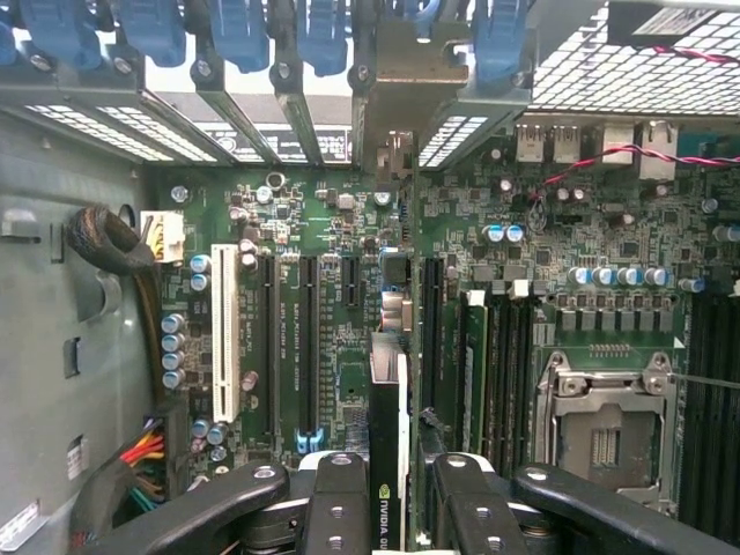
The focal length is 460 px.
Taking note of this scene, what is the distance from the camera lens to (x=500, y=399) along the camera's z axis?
23.4 centimetres

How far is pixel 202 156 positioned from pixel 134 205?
4.4cm

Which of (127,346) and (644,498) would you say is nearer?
(127,346)

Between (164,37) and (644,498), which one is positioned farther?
(644,498)

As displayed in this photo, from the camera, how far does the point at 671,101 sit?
0.582 ft

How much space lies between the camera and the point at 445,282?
0.761 feet

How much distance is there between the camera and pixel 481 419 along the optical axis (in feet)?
0.692

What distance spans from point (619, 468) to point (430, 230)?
0.535ft

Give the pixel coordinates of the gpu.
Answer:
[387,405]

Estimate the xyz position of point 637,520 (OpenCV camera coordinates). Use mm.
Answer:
(49, 44, 82)

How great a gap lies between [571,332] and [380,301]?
101mm

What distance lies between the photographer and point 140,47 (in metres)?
0.106

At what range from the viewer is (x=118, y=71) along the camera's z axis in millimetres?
114

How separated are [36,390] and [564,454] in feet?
0.783

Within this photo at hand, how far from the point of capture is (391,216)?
0.753 feet

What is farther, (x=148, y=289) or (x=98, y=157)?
(x=148, y=289)

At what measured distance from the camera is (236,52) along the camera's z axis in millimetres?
106

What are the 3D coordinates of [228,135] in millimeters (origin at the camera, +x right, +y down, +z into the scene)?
(-52, -54, 167)
